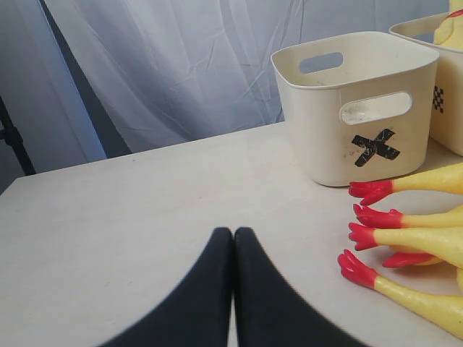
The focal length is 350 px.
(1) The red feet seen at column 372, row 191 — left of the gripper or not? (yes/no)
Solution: no
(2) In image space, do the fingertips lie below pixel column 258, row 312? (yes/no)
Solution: No.
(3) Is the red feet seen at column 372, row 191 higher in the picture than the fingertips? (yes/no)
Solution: Yes.
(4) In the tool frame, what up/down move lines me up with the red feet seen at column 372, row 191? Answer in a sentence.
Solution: The gripper should go 0.074 metres down.
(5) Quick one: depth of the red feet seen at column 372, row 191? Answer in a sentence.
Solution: The depth is 0.330 metres.
